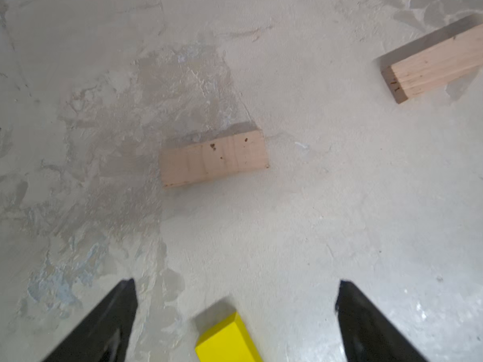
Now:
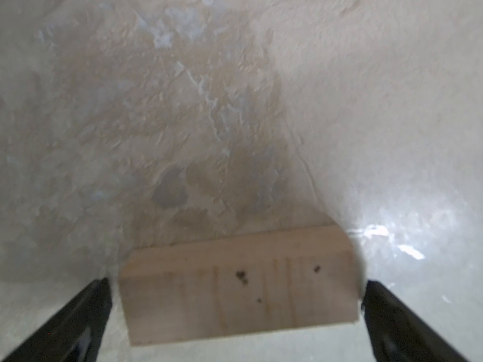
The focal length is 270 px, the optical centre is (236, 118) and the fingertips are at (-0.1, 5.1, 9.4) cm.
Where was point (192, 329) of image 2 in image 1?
[191, 175]
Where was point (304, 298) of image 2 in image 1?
[241, 155]
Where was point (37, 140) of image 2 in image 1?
[127, 105]
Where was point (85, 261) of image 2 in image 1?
[142, 162]
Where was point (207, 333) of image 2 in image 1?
[198, 177]
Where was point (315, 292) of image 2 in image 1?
[246, 152]
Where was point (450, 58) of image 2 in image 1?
[301, 53]
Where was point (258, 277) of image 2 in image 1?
[220, 146]
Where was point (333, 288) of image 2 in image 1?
[254, 149]
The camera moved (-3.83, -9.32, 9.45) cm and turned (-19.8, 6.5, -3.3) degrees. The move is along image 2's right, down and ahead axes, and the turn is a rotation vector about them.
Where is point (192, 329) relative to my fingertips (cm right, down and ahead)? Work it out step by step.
In image 1: (191, 175)
Lens distortion: small
With the camera's turn undone = (191, 175) rotated by (19.8, -6.5, 3.3) degrees = (159, 77)
Parallax in y = 77 − 329 = -252 px
Pixels from centre = 77 − 118 = -41 px
Depth = (focal length × move down − pixels from centre × move ahead) / parallax = (270 × (-9.32) − (-41) × 9.45) / (-252) = (-2516.4 − (-387.45)) / (-252) = -2128.95 / (-252) = 8.4 cm
Right of the camera ≈ -1.4 cm
Down from the camera ≈ 6.2 cm
From the fingertips = (right, down, depth) − fingertips = (-1.4, 6.2, 8.4) − (-0.1, 5.1, 9.4) = (-1.3, 1.1, -1.0) cm
Is that point where the fingertips would close? yes
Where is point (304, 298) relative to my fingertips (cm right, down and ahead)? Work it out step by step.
In image 1: (241, 155)
Lens distortion: small
With the camera's turn undone = (241, 155) rotated by (19.8, -6.5, 3.3) degrees = (210, 60)
Parallax in y = 60 − 298 = -238 px
Pixels from centre = 60 − 118 = -58 px
Depth = (focal length × move down − pixels from centre × move ahead) / parallax = (270 × (-9.32) − (-58) × 9.45) / (-238) = (-2516.4 − (-548.1)) / (-238) = -1968.3 / (-238) = 8.3 cm
Right of the camera ≈ 2.1 cm
Down from the camera ≈ 5.2 cm
From the fingertips = (right, down, depth) − fingertips = (2.1, 5.2, 8.3) − (-0.1, 5.1, 9.4) = (2.2, 0.1, -1.1) cm
Is that point where the fingertips would close? maybe
